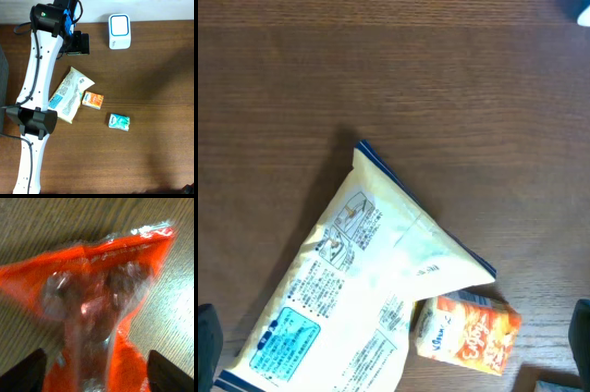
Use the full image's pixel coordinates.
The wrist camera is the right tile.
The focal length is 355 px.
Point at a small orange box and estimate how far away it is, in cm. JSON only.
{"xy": [468, 333], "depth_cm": 27.8}
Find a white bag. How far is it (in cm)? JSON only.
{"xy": [365, 284], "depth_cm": 25.9}
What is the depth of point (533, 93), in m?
0.278
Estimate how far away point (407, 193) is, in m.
0.254
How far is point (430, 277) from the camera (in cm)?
25.0
